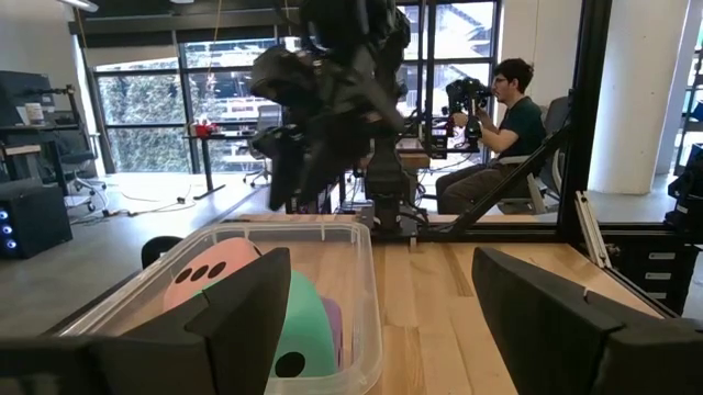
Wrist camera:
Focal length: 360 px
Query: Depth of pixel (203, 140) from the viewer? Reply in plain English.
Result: In this image, the depth of pixel (203, 140) is roughly 4239 millimeters.
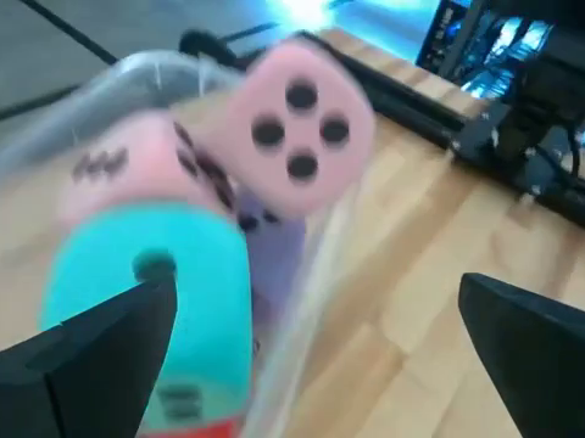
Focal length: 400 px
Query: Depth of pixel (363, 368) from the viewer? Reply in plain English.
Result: In this image, the depth of pixel (363, 368) is roughly 320 millimeters.
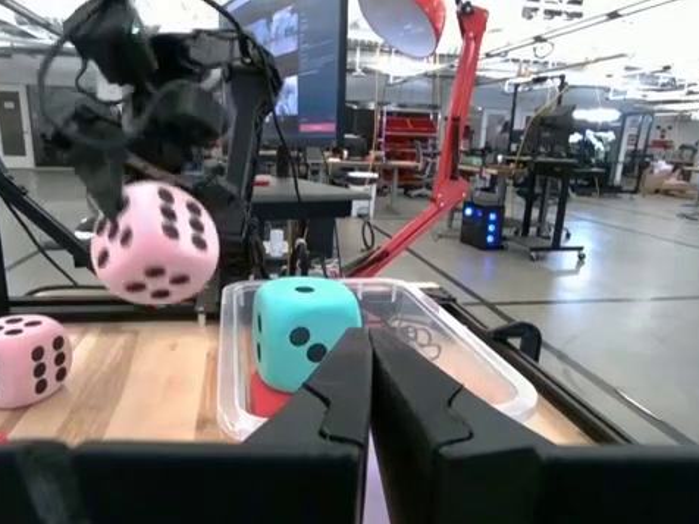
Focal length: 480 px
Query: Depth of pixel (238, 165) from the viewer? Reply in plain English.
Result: In this image, the depth of pixel (238, 165) is roughly 726 millimeters.
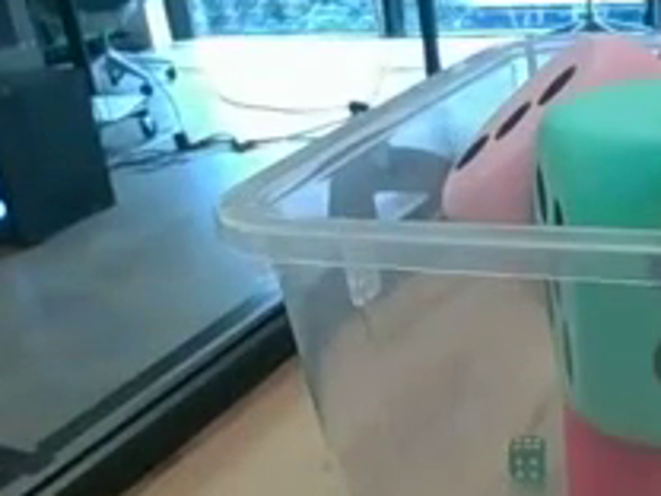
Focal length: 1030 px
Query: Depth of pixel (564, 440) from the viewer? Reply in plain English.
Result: In this image, the depth of pixel (564, 440) is roughly 259 millimeters.
